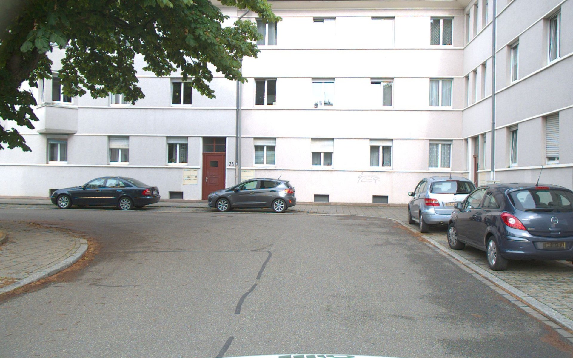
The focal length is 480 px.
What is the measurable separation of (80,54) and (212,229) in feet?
21.4

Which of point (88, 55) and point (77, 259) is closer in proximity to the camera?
point (77, 259)

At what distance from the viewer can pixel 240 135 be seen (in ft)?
78.5

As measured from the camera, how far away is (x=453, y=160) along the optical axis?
2463 centimetres

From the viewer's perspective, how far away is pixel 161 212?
20.8m

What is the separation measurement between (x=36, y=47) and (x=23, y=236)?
16.5 feet

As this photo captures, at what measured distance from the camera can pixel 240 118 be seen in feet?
79.0

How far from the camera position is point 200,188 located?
25559 millimetres

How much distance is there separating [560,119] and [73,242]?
13.7 metres

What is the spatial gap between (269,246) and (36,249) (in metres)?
4.68

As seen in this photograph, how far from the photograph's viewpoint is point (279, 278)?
7.42 meters

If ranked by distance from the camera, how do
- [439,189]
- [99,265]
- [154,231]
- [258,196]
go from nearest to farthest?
[99,265] → [154,231] → [439,189] → [258,196]

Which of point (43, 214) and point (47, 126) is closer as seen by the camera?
point (43, 214)

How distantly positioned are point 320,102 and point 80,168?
13.4m

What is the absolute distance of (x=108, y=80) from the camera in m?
14.5

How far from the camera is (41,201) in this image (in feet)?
83.5

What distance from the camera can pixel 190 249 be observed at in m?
10.3

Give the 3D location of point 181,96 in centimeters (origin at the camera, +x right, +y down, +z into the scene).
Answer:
(-586, -403, 2571)

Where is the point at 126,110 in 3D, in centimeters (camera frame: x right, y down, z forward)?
(-880, -337, 2584)

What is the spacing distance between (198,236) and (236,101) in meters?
14.1

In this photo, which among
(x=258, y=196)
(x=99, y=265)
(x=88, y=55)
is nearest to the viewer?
(x=99, y=265)

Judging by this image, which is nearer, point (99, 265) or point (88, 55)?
point (99, 265)

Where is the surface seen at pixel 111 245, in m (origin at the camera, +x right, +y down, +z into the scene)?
(-4.13, 1.53, 11.04)
